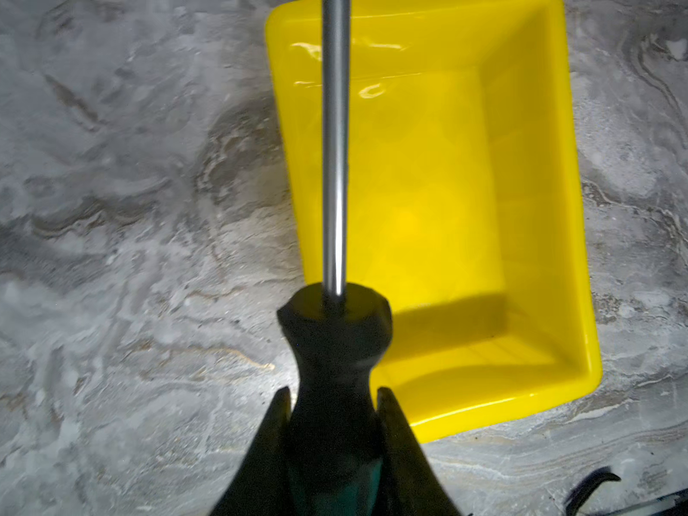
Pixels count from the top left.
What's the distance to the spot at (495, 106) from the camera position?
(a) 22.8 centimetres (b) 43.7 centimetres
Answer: a
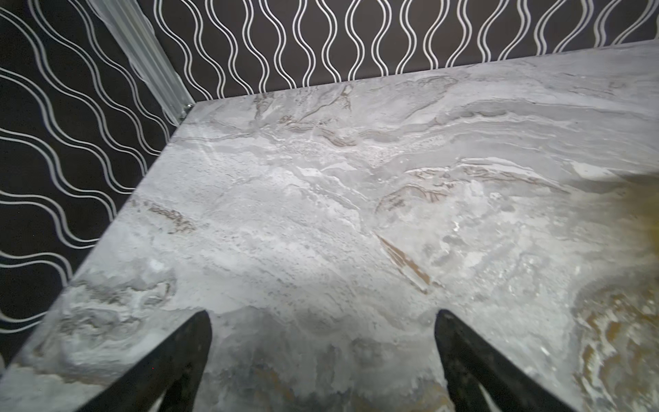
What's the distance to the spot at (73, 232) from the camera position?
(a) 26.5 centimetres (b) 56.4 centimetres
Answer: a
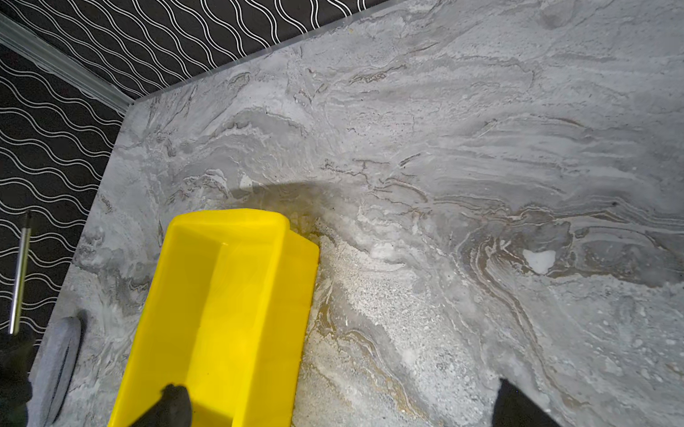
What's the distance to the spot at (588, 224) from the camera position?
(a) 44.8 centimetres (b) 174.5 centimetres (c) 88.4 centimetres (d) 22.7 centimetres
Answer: d
